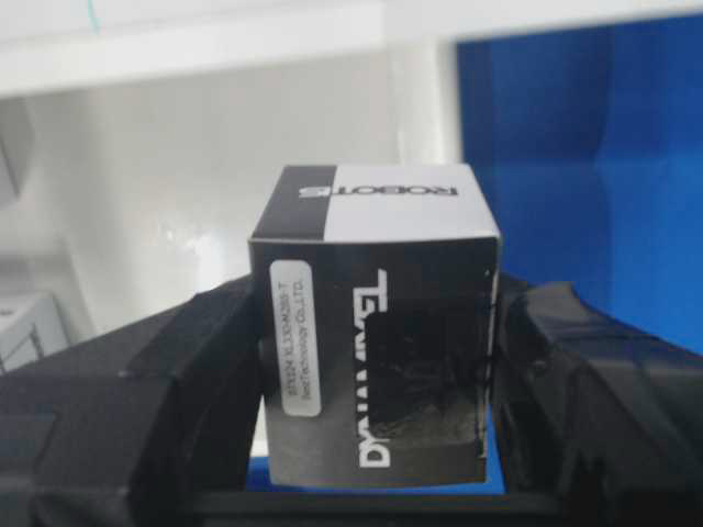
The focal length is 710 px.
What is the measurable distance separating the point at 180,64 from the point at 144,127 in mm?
102

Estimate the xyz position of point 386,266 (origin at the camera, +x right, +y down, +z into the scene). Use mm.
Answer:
(7, -1, 126)

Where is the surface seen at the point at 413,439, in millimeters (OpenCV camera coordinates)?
(13, 33, 144)

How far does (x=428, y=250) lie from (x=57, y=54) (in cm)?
17.8

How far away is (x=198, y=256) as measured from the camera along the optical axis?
1.177ft

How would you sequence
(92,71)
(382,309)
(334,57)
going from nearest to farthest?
1. (382,309)
2. (92,71)
3. (334,57)

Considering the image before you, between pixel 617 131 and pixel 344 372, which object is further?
pixel 617 131

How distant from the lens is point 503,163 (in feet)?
1.072

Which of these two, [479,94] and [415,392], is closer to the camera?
[415,392]

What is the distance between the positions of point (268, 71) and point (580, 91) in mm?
137

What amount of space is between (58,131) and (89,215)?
0.043 metres

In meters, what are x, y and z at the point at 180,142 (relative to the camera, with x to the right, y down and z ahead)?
(-0.078, -0.062, 0.335)

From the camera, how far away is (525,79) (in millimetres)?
311

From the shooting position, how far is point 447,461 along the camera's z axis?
0.478ft

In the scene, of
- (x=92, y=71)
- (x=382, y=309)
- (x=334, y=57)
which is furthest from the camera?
(x=334, y=57)

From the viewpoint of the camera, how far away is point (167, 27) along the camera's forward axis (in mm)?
235

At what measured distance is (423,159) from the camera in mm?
317

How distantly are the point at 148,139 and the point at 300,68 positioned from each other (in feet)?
0.264

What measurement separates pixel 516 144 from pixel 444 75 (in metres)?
0.062

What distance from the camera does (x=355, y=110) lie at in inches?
12.63

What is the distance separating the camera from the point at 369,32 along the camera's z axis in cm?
22.8

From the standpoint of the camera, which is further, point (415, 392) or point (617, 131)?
point (617, 131)

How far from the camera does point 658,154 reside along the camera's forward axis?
0.319 m
